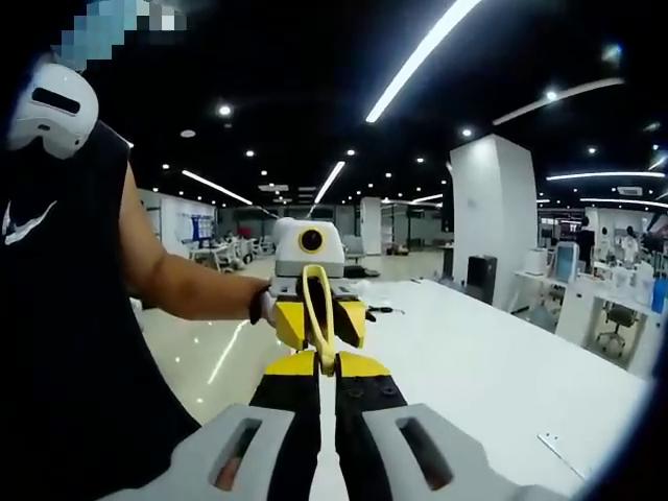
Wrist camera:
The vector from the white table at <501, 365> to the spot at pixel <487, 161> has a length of two hundred seventy-nine centimetres.
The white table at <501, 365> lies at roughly fifty-four centimetres from the camera.
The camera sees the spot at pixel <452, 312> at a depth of one hundred nine centimetres.
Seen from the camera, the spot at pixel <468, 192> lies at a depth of two hundred sixty-nine centimetres.
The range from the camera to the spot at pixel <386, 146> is three hundred sixty-two centimetres.
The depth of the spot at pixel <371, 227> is five hundred fifty-nine centimetres.
